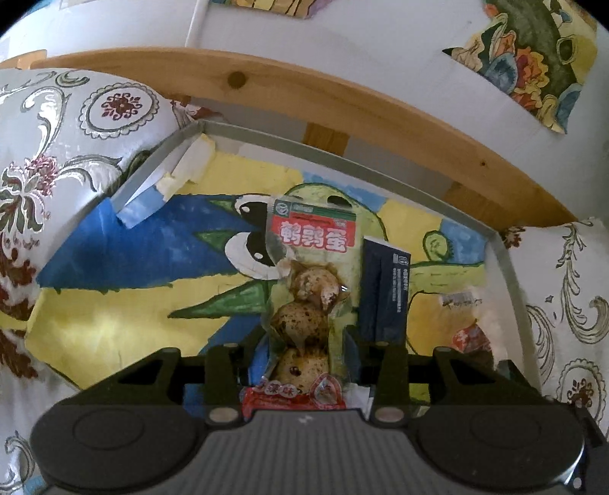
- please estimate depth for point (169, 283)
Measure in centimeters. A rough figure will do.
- 17 cm
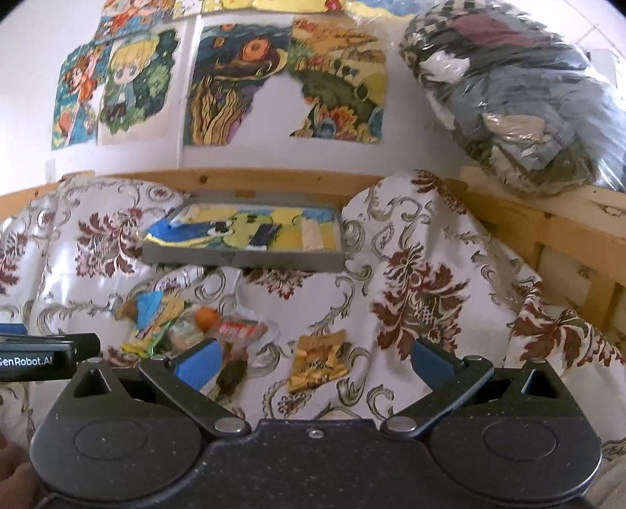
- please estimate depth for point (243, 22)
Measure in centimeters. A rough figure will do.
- 58 cm
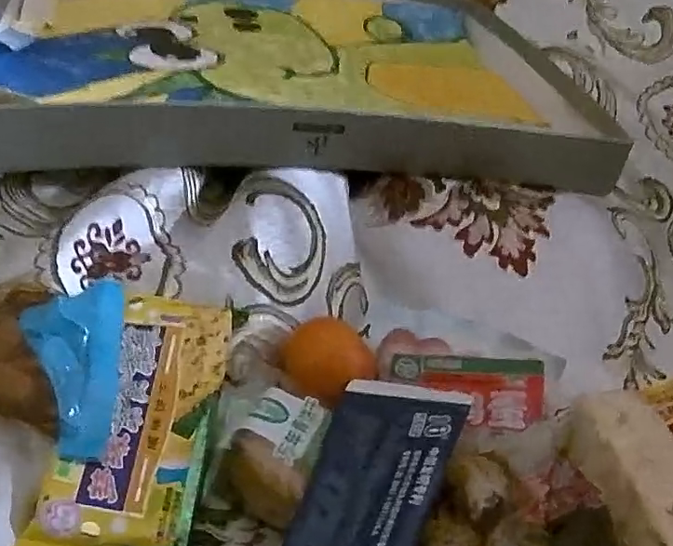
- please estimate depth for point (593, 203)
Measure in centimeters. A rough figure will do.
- 37 cm
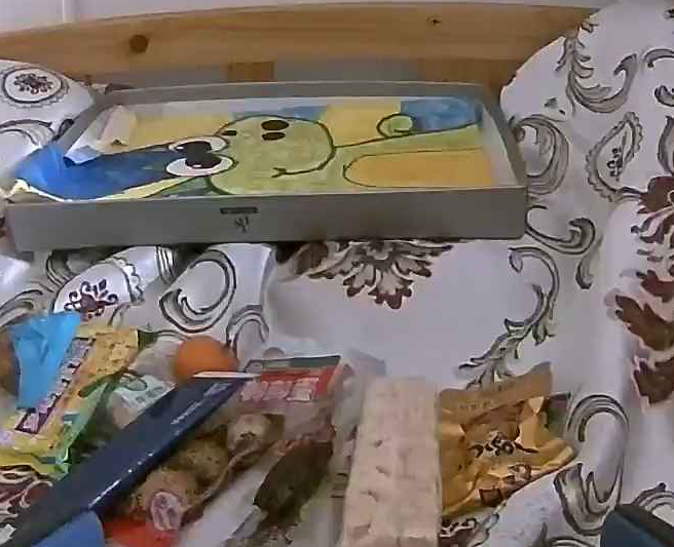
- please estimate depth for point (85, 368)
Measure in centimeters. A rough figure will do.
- 41 cm
